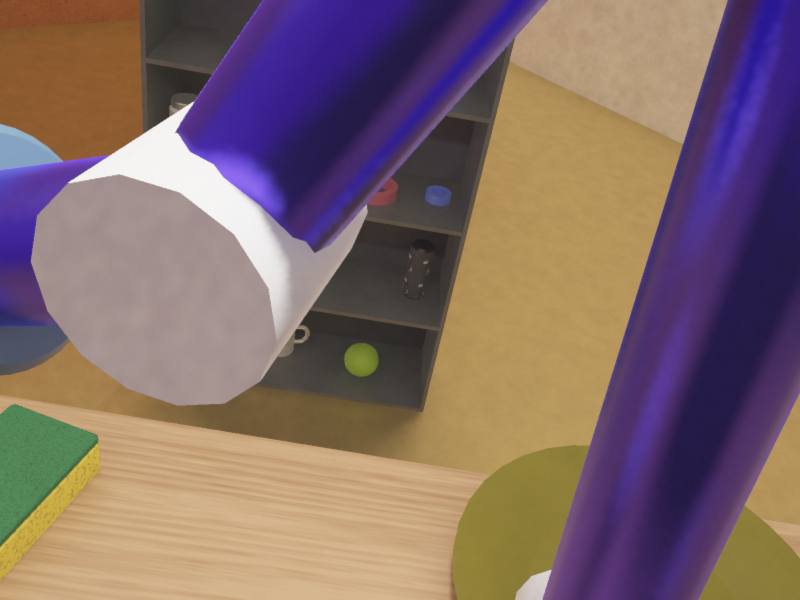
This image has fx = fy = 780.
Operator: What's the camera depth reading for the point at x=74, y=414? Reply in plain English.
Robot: Looks like 580mm.
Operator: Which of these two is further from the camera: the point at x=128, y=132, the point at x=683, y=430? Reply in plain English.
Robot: The point at x=128, y=132 is deeper.
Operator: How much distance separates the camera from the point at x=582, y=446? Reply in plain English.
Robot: Maybe 607mm.
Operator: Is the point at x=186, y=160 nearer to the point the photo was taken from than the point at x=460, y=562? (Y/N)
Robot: Y
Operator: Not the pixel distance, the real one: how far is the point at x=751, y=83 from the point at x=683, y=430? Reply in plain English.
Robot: Straight line: 78mm.
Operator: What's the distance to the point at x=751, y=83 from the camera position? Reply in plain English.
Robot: 141mm from the camera.
